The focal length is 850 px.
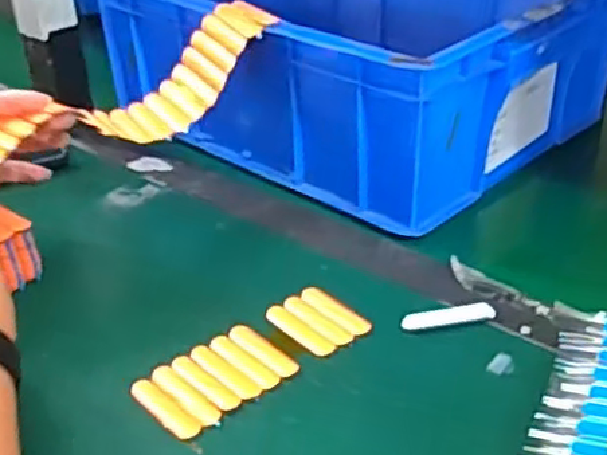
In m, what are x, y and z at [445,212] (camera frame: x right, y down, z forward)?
(0.112, -0.010, 0.695)

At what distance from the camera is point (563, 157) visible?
2.641 ft

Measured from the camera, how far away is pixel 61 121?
616 mm

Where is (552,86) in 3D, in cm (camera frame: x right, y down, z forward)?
(20.9, -11.7, 74.7)

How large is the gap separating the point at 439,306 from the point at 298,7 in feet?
1.802

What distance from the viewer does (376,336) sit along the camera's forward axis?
22.18 inches

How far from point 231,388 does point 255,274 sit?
0.129m

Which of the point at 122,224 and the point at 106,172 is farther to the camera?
the point at 106,172

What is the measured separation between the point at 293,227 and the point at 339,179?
5.6 centimetres

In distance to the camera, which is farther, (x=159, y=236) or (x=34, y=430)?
(x=159, y=236)

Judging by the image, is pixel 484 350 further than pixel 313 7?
No

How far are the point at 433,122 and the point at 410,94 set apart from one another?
0.032 meters

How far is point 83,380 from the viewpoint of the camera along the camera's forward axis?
0.540 meters

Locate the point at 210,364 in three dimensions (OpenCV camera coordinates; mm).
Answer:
(-61, 89, 544)

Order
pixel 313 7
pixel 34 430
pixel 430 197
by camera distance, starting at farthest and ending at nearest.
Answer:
1. pixel 313 7
2. pixel 430 197
3. pixel 34 430

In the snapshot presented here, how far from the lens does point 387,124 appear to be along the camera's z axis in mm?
637

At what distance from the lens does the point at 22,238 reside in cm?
62.6

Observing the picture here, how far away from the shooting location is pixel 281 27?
0.676 meters

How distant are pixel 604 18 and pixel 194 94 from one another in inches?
14.19

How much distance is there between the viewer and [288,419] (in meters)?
0.504

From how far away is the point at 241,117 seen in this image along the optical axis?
31.57 inches

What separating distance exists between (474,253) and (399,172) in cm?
15.1

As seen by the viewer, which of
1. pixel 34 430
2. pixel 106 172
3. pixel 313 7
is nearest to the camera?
pixel 34 430
